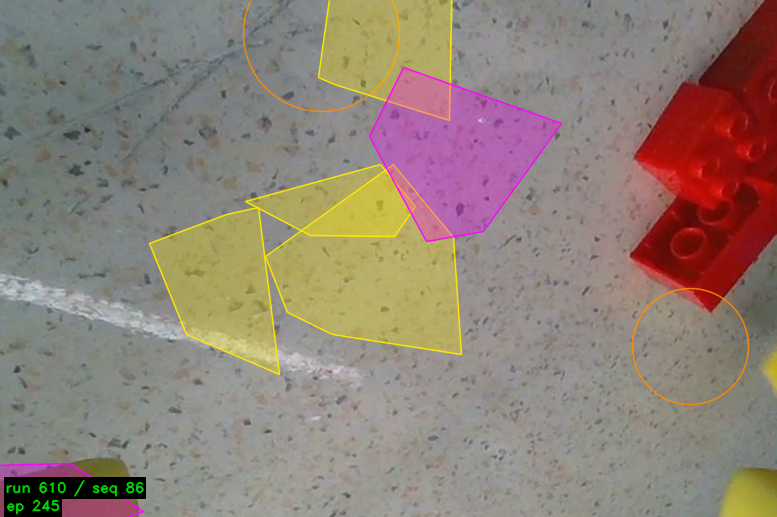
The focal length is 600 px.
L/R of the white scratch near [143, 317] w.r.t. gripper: left
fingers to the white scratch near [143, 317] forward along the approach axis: 6.7 centimeters
